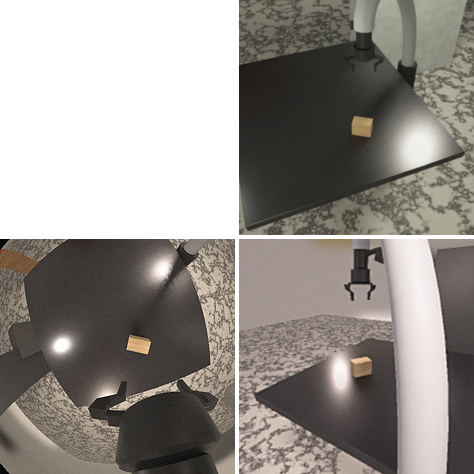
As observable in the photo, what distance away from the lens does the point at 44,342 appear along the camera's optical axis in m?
0.426

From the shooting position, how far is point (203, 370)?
3.482 ft

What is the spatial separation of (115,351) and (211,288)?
1.419 m

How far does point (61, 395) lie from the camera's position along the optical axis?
153.0 cm

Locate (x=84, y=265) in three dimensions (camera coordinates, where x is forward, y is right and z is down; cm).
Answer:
(29.4, -14.6, -35.3)

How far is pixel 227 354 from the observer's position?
92.1cm

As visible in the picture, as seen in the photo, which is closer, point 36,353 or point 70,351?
point 70,351

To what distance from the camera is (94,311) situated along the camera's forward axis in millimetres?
353

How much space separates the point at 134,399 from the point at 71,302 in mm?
1326

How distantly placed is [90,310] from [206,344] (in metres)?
0.487

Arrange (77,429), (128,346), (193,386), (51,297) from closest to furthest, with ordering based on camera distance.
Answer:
(128,346)
(51,297)
(193,386)
(77,429)

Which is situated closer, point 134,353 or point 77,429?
point 134,353

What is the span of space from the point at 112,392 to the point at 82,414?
5.085ft

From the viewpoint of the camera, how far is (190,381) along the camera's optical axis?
3.747ft

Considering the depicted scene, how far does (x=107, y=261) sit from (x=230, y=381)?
2.311 metres

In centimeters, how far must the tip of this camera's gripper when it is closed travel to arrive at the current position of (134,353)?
27.6

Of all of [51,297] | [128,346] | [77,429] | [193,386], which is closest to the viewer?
[128,346]

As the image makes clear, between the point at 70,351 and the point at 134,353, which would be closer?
the point at 134,353

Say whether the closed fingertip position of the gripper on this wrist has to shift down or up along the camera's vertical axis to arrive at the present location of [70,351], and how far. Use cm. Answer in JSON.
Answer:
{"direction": "up", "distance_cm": 5.4}

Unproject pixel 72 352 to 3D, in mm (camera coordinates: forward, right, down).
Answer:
(420, -193, -15)

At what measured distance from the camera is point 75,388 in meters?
0.485

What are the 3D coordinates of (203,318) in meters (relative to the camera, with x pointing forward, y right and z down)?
(0.296, 0.329, -0.153)

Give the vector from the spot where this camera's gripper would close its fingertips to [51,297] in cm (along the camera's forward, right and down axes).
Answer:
(23.9, -33.9, -28.3)

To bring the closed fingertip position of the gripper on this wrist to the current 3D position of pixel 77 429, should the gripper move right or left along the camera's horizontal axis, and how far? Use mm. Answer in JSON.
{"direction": "left", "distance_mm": 1001}

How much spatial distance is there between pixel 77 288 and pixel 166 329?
37.2 cm

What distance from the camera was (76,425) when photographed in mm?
1809

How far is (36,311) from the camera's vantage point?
0.381 m
